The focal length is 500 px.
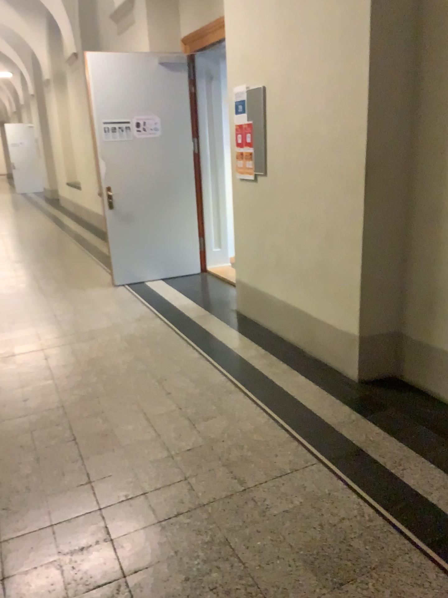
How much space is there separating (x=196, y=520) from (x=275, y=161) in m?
2.48

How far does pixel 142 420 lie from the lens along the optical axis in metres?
2.80

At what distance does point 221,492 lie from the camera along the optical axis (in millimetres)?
2195

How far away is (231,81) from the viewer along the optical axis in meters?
3.95

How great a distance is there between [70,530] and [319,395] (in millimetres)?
1574

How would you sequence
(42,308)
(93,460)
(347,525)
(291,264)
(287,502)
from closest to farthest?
1. (347,525)
2. (287,502)
3. (93,460)
4. (291,264)
5. (42,308)

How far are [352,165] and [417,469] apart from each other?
1.63 metres

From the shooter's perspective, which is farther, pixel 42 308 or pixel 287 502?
pixel 42 308

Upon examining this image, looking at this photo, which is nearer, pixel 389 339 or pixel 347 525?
pixel 347 525

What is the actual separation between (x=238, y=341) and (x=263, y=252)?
727 millimetres

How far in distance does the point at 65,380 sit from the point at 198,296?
6.18 feet

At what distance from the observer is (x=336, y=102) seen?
2875 millimetres

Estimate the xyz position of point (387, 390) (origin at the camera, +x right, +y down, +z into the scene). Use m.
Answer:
(1.00, 0.59, 3.02)

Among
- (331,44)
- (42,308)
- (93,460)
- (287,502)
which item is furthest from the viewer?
(42,308)

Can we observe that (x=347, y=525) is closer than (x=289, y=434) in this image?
Yes

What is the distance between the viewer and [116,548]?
6.29 feet

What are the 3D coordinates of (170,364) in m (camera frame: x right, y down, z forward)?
(-0.37, 0.50, 3.50)

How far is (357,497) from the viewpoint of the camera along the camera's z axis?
213 cm

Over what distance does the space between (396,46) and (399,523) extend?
229 centimetres

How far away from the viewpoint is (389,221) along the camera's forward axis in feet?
9.41

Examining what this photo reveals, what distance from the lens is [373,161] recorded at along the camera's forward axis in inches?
109

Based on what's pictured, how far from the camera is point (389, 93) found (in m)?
2.67

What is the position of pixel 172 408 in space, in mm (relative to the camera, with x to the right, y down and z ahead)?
(-293, 677, 2906)
